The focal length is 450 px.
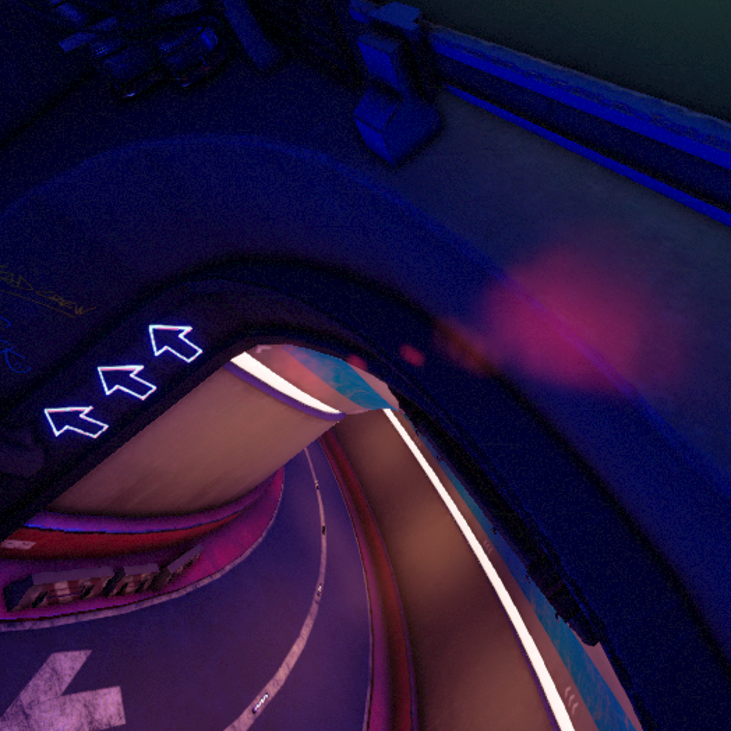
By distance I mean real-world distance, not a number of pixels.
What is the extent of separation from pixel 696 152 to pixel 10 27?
430 inches

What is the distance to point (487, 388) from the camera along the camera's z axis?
5365mm

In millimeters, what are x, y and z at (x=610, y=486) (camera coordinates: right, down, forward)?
(2221, 1091, 3981)

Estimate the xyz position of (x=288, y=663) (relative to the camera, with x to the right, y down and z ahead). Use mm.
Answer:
(-3280, 12704, 19360)

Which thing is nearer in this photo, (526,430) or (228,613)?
(526,430)

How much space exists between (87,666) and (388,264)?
13738mm

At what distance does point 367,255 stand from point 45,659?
43.0 ft

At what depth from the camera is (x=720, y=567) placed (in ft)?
8.50

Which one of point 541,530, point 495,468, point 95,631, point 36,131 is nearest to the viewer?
point 541,530

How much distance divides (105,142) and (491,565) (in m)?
31.0

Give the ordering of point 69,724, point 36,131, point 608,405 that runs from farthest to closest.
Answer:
point 69,724, point 36,131, point 608,405

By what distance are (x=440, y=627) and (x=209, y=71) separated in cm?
3061

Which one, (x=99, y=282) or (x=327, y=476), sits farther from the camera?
(x=327, y=476)

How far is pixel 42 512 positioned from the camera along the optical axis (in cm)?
1250

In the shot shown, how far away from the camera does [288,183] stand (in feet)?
18.4

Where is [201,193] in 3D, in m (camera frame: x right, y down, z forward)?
(-2.52, -2.67, 6.96)

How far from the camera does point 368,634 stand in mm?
27933

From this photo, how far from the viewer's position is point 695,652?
142 inches

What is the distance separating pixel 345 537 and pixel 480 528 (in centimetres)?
1094

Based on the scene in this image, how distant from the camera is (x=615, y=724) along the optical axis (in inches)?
495

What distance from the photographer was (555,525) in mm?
4425

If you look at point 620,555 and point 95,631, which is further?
point 95,631

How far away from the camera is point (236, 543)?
2205cm
